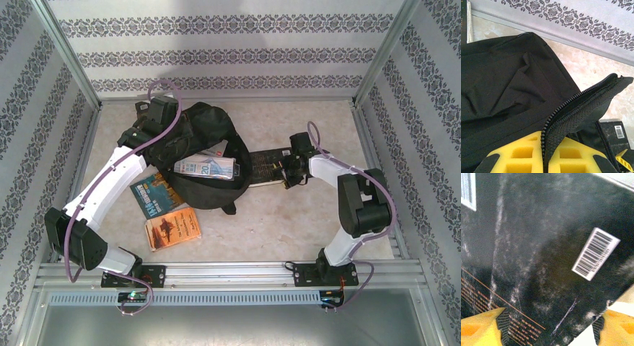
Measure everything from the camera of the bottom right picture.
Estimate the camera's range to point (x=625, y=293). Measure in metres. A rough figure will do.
Somewhere near 0.08 m.
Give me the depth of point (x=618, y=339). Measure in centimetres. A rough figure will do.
Point (x=618, y=339) sits about 6 cm away.
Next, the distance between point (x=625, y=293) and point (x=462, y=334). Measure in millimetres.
My estimate is 91 mm.
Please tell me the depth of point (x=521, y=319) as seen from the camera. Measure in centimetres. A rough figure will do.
Roughly 11 cm.
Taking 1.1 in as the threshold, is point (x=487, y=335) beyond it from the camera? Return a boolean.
True
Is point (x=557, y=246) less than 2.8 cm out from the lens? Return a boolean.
False
